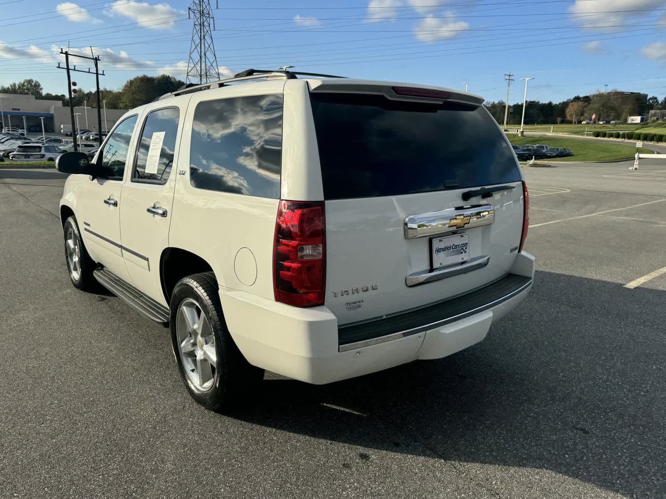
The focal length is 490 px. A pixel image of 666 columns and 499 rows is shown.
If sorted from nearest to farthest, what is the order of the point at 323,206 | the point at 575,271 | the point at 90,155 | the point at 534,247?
the point at 323,206, the point at 575,271, the point at 534,247, the point at 90,155

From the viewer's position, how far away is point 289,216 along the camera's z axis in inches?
94.0

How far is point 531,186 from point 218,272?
61.2ft

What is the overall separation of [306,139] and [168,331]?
2789 millimetres

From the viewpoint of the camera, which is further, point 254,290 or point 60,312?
point 60,312

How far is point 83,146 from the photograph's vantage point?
48.4 meters

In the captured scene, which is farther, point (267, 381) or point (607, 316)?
point (607, 316)

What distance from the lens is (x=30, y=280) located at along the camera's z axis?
593 cm

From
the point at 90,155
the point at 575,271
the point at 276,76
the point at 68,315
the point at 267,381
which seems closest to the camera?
the point at 276,76

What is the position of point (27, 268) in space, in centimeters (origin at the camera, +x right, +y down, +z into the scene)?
(-407, 25, 648)

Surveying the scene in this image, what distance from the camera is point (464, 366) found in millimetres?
3768

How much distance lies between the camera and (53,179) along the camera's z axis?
2078cm

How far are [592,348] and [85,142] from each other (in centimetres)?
6738

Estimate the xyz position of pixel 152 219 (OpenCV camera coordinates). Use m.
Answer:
(-1.28, -0.21, 3.47)

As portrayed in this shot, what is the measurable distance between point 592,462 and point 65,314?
4607 millimetres

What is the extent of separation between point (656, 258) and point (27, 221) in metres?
11.6

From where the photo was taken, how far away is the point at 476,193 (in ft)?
9.91

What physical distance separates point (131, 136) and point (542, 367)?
3785 mm

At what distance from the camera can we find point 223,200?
2783 millimetres

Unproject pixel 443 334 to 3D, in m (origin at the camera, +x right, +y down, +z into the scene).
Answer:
(0.62, 0.48, 2.74)

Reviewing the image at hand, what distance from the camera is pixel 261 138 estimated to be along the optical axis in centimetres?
265

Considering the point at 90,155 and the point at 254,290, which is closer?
the point at 254,290

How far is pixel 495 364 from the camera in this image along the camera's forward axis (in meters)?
3.79
